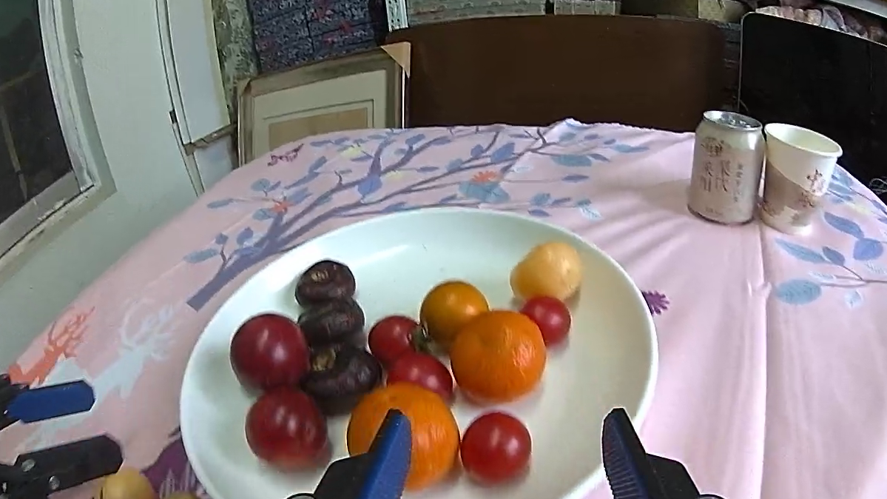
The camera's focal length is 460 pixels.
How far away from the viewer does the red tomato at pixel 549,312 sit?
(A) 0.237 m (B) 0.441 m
A
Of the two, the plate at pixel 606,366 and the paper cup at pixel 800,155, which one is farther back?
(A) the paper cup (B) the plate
A
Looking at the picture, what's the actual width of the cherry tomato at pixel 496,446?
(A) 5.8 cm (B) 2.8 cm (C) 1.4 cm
B
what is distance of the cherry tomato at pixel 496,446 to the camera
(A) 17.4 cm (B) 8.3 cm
A
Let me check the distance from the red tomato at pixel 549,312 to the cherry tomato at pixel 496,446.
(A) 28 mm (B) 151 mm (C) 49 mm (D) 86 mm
D
